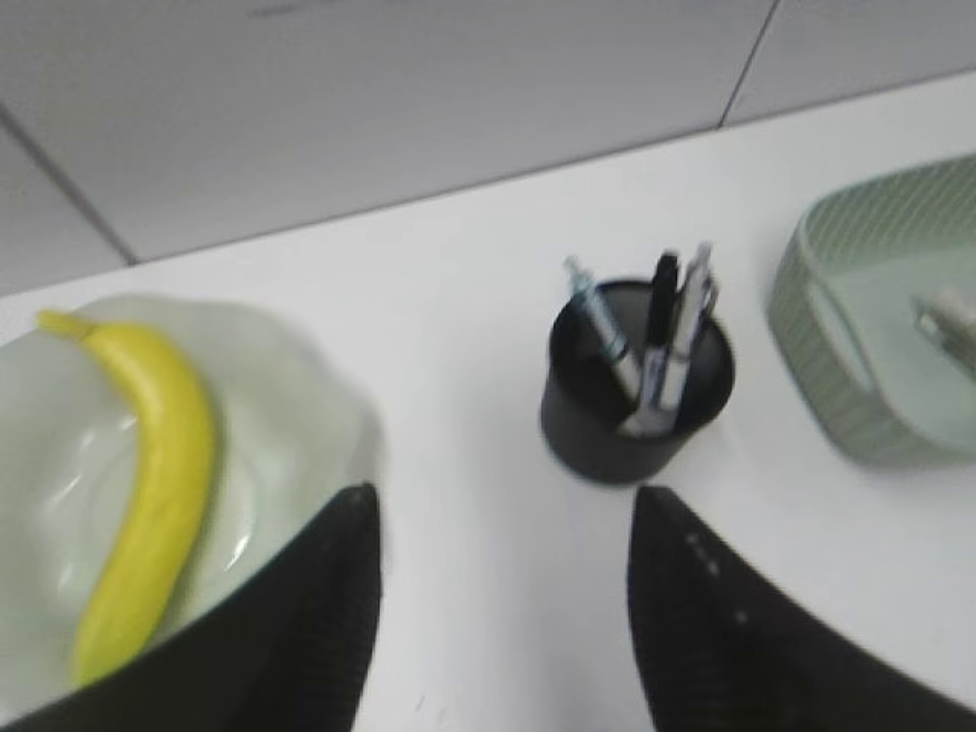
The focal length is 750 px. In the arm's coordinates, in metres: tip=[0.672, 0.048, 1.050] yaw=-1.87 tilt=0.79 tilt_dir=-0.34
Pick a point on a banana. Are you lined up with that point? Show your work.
Banana: pixel (147, 366)
Spot straight below the gripper: (468, 627)
Error right in the picture ≈ -0.166 m
Error up in the picture ≈ 0.120 m
Picture right, in the arm's axes = (cos(yaw), sin(yaw)) = (cos(-1.87), sin(-1.87)) = (-0.295, -0.956)
Picture up, in the arm's axes = (-sin(yaw), cos(yaw)) = (0.956, -0.295)
Move = error right × picture right + error up × picture up = -0.166 × (-0.295, -0.956) + 0.120 × (0.956, -0.295) = (0.164, 0.123) m
Target = tip + move = (0.672, 0.048) + (0.164, 0.123) = (0.836, 0.171) m
Distance to move = √(0.164² + 0.123²) = 0.205 m
Lined up (within 0.02 m)? 0.205 ≥ 0.02, so no
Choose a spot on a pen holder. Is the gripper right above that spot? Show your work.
Pen holder: pixel (587, 380)
Spot straight below the gripper: (468, 627)
Error right in the picture ≈ 0.057 m
Error up in the picture ≈ 0.116 m
Picture right, in the arm's axes = (cos(yaw), sin(yaw)) = (cos(-1.87), sin(-1.87)) = (-0.295, -0.956)
Picture up, in the arm's axes = (-sin(yaw), cos(yaw)) = (0.956, -0.295)
Move = error right × picture right + error up × picture up = 0.057 × (-0.295, -0.956) + 0.116 × (0.956, -0.295) = (0.094, -0.089) m
Target = tip + move = (0.672, 0.048) + (0.094, -0.089) = (0.766, -0.041) m
Distance to move = √(0.094² + (-0.089)²) = 0.129 m
Lined up (within 0.02 m)? 0.129 ≥ 0.02, so no
